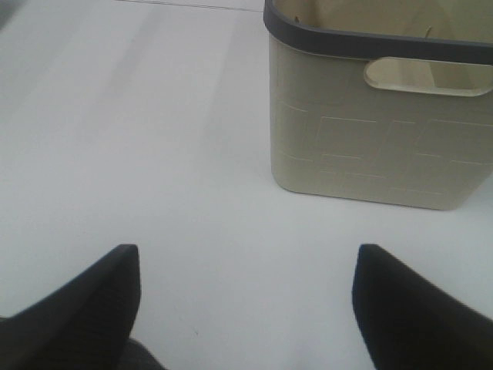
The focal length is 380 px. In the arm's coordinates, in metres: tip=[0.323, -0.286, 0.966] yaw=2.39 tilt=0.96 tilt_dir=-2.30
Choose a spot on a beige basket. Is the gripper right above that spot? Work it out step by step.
Beige basket: at (385, 147)
Going straight down, the gripper lands: below the image
Gap right in the image ~ 0.124 m
Gap up in the image ~ 0.169 m
Image right, in the arm's axes = (cos(yaw), sin(yaw)) = (cos(2.39), sin(2.39)) = (-0.731, 0.683)
Image up, in the arm's axes = (-sin(yaw), cos(yaw)) = (-0.683, -0.731)
Move = gap right * image right + gap up * image up = 0.124 * (-0.731, 0.683) + 0.169 * (-0.683, -0.731) = (-0.206, -0.039) m
New position = tip + move = (0.323, -0.286) + (-0.206, -0.039) = (0.117, -0.325) m
Distance to move = sqrt((-0.206)**2 + (-0.039)**2) = 0.210 m
Lined up (within 0.02 m)? 0.210 >= 0.02, so no
